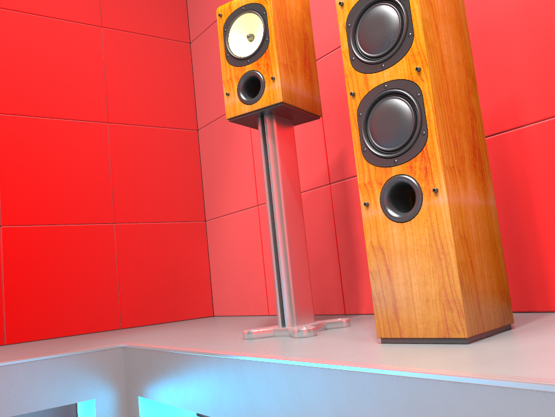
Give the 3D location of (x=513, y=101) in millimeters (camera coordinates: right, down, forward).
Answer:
(651, -295, 1539)

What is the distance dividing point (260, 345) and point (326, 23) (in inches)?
52.7

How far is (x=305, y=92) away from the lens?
1.66 metres

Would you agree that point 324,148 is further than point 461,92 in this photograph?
Yes

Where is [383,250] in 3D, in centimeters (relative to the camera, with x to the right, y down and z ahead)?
(22, 9, 118)

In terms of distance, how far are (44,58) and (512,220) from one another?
84.8 inches

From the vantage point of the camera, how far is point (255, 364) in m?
1.16

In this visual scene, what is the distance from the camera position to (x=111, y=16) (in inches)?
111

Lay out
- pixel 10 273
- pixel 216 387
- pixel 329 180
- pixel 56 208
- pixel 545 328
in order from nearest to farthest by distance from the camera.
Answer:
pixel 545 328, pixel 216 387, pixel 329 180, pixel 10 273, pixel 56 208

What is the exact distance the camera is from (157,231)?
2.77 metres

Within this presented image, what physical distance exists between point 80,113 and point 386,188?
6.29ft

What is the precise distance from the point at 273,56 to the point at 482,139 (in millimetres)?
627

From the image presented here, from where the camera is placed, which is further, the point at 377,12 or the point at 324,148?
the point at 324,148

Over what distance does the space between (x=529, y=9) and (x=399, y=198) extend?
0.72 m

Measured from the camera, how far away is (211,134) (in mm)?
2882

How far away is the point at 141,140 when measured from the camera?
2797 millimetres

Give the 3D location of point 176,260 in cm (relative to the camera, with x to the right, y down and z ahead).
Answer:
(-51, 26, 280)

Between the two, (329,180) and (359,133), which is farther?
(329,180)

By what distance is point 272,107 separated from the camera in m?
1.56

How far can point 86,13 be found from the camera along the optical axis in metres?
2.73

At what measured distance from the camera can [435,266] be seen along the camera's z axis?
1097 mm

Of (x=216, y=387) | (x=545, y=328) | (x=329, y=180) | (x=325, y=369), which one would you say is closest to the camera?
(x=325, y=369)

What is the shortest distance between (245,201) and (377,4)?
60.2 inches
